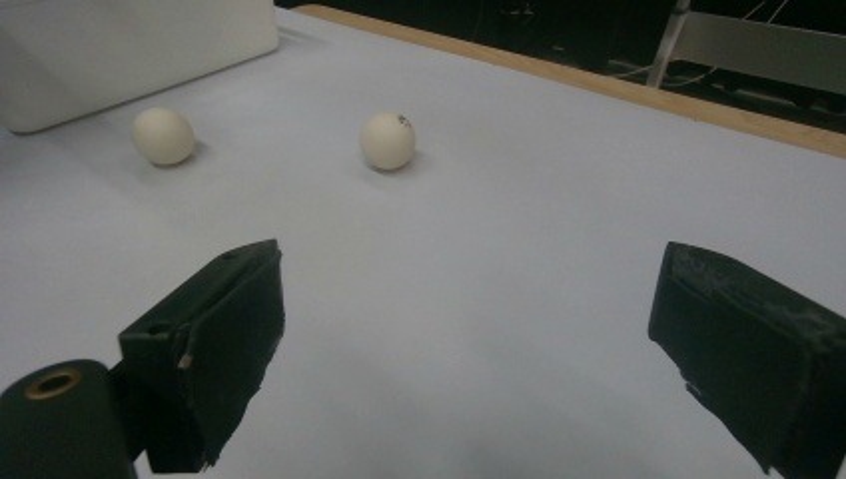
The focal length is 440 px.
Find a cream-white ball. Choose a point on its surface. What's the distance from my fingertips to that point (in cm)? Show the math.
Where the fingertips would meet: pixel (456, 264), depth ~ 11.2 cm
Cream-white ball: pixel (162, 132), depth ~ 29.5 cm
Forward = object depth - fingertip depth = 29.5 - 11.2 = 18.3 cm
Right of the fingertips ~ -18.7 cm
Down from the fingertips ~ -7.9 cm
Straight-line distance = sqrt(forward**2 + right**2 + down**2) = sqrt(18.3**2 + (-18.7)**2 + (-7.9)**2) = 27.3 cm
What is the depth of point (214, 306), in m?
0.066
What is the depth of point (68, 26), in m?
0.329
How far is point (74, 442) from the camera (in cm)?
4.8
